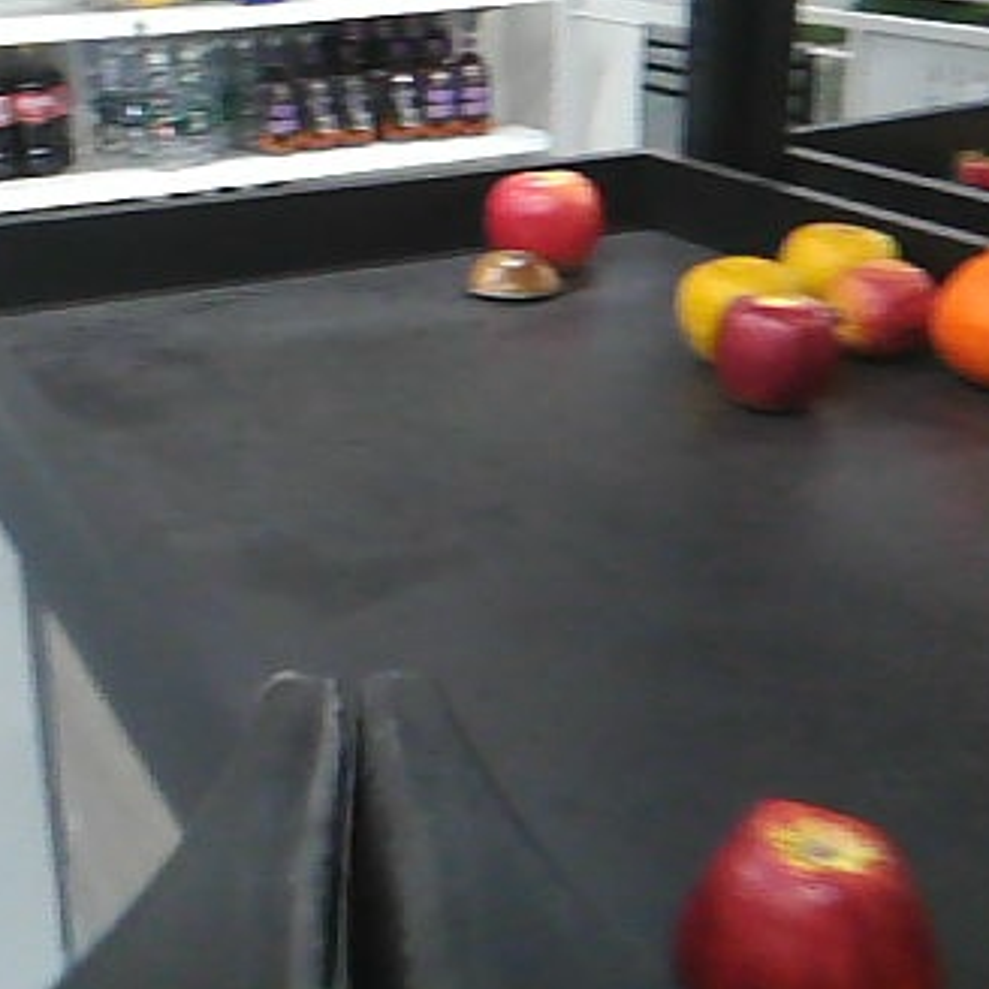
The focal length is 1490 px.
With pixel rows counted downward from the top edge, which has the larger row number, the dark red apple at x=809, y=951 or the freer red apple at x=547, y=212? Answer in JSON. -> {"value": "the dark red apple"}
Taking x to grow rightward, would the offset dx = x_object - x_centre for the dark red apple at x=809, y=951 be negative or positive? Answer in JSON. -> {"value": "positive"}
